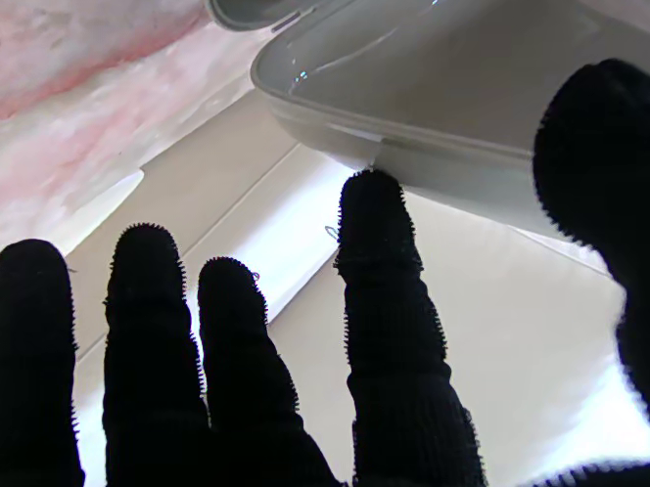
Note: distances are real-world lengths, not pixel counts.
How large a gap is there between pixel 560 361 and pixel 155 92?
0.37 meters

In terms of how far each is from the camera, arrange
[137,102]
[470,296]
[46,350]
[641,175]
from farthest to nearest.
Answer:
[470,296], [137,102], [46,350], [641,175]

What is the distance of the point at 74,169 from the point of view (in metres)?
0.34

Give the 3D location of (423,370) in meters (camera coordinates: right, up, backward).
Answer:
(0.019, -0.024, -0.108)

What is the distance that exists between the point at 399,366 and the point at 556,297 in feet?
1.30

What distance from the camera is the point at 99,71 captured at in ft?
0.87

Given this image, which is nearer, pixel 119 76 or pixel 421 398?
pixel 421 398

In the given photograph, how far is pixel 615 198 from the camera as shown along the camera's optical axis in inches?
2.78

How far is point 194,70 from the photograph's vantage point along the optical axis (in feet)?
1.13

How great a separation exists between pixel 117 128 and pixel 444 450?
303 mm

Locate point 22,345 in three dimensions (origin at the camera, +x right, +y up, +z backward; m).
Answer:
(-0.057, -0.019, -0.096)

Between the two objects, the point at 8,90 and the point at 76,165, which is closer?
the point at 8,90

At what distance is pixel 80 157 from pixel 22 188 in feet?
0.14

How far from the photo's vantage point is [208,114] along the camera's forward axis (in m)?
0.42

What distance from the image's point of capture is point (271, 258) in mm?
421

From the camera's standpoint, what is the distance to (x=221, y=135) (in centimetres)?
43.5

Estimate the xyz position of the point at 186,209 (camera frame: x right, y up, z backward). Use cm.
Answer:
(-10.9, 2.7, -41.1)

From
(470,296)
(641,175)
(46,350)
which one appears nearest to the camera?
(641,175)

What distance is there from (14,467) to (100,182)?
33.1 centimetres

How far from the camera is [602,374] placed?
1.471ft

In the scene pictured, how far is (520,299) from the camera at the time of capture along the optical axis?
463 mm

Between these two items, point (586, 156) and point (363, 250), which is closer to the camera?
point (586, 156)

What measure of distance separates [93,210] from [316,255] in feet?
0.59
